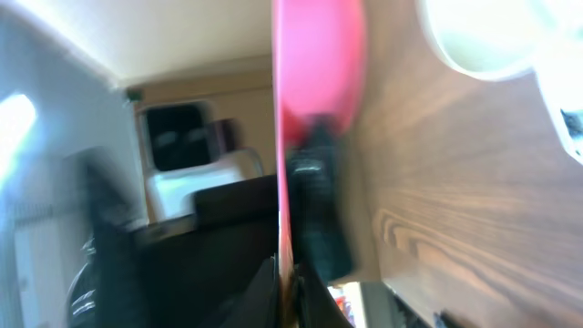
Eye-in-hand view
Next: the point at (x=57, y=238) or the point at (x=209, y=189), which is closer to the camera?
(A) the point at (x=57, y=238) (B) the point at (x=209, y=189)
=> B
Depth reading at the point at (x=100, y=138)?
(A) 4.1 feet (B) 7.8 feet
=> B
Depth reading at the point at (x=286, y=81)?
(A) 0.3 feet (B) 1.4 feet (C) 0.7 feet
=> A
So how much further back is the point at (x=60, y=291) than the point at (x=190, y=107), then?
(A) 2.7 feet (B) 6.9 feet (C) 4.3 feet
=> B
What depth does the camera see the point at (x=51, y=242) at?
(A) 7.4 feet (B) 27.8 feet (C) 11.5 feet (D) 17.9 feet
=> A
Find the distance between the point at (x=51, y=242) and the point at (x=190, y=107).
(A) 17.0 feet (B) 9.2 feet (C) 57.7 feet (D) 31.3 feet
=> B
